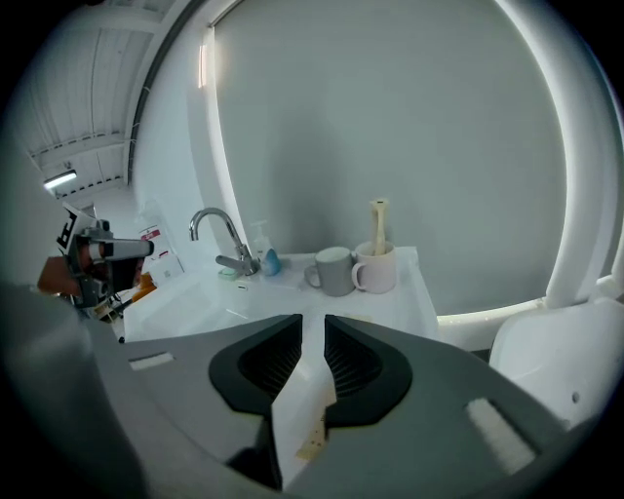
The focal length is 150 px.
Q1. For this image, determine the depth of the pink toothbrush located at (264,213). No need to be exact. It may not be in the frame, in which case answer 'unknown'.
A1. unknown

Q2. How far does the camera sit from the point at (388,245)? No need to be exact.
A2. 29 cm

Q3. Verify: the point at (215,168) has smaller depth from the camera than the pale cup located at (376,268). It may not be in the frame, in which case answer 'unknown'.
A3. No

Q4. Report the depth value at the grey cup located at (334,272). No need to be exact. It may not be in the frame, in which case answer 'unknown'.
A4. 30 cm

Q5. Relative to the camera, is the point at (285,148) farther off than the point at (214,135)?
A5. No

